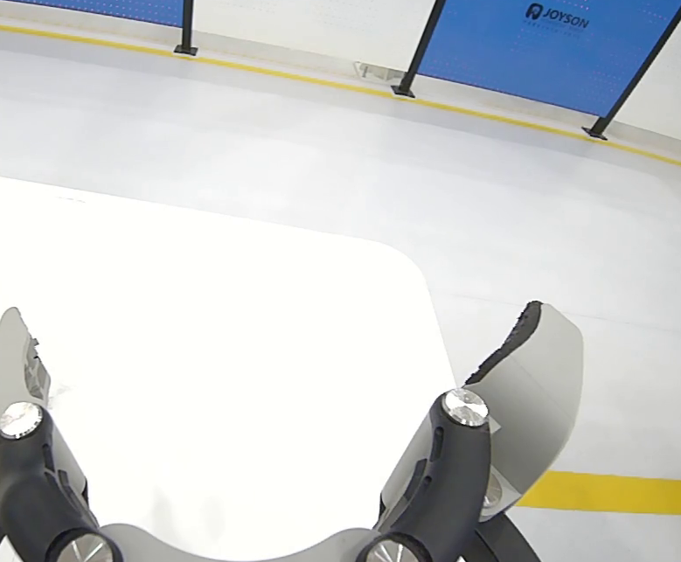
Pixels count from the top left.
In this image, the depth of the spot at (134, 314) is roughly 311 millimeters.
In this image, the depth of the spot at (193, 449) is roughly 255 millimeters.
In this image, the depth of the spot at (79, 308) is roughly 299 millimeters.
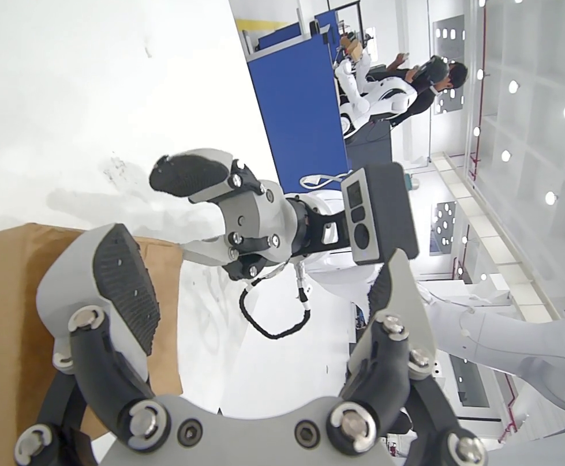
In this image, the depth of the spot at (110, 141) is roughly 205 millimeters.
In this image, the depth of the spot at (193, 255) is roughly 174 millimeters.
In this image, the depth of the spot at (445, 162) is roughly 6986 millimeters.
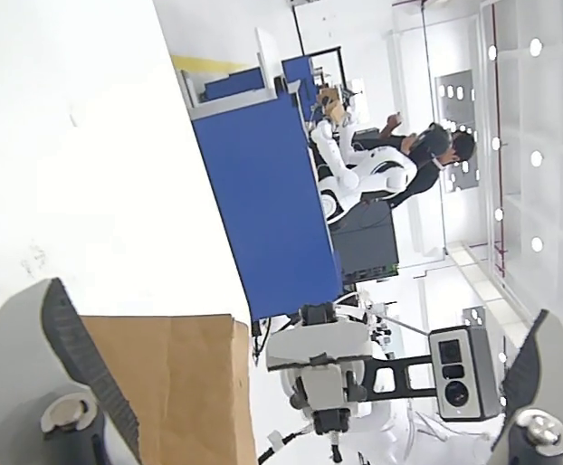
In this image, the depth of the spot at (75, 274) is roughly 323 millimeters.
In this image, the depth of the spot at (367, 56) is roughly 7212 millimeters.
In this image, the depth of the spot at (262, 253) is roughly 1224 millimeters.
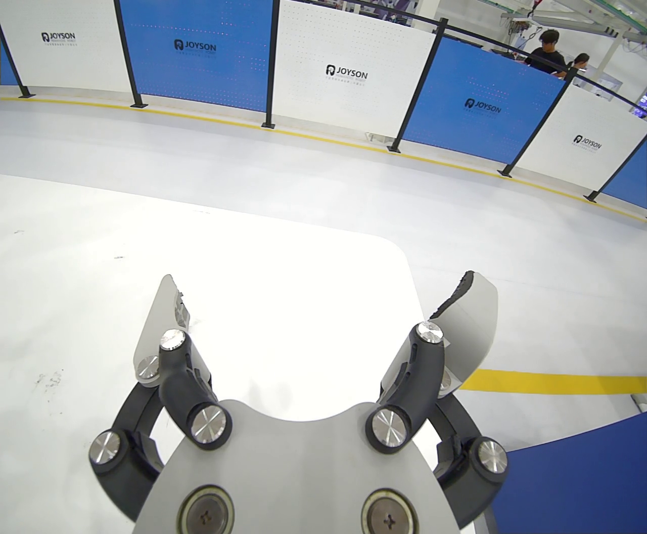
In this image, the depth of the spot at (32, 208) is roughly 374 millimeters.
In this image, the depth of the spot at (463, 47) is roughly 1927 millimeters.
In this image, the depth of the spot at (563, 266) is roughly 1630 millimeters.
